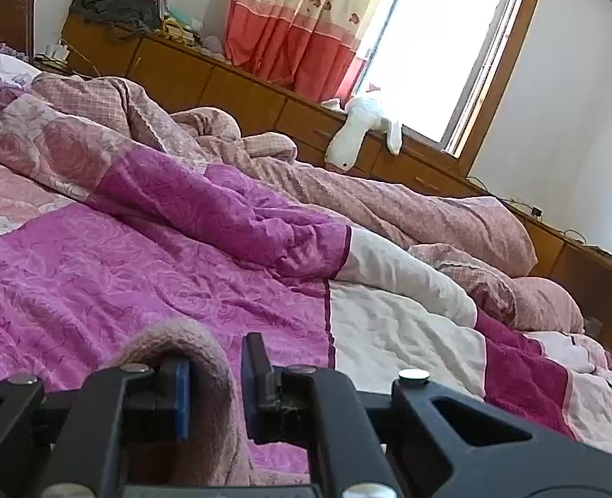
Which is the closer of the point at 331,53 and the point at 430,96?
the point at 331,53

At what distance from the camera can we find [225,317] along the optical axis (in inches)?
24.10

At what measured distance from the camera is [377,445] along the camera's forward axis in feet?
0.252

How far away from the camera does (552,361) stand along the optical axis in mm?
821

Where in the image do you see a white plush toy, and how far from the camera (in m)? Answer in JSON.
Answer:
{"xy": [357, 125], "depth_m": 2.382}

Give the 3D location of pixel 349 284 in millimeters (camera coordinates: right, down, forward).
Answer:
(72, 58, 839)

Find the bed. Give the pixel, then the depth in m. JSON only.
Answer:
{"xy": [84, 276], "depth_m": 0.523}

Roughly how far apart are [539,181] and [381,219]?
224.4 centimetres

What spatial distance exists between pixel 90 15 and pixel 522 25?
2486 millimetres

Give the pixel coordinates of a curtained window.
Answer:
(446, 22)

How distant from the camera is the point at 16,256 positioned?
19.49 inches

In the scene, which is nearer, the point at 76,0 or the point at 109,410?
the point at 109,410

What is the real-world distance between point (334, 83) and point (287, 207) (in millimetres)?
1882

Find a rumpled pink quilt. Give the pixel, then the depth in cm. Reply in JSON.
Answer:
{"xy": [289, 152], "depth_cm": 129.7}

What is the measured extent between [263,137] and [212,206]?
0.606m

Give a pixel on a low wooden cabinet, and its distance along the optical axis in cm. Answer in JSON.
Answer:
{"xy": [207, 70], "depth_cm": 232.7}

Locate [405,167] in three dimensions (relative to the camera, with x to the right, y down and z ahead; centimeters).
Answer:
(50.8, -40.6, 254.4)

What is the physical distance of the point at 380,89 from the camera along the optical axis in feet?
9.484

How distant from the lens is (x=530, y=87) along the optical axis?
2.859m

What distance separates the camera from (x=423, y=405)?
3.54 inches

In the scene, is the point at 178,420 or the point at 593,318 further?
the point at 593,318

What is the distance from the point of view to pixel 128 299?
514mm
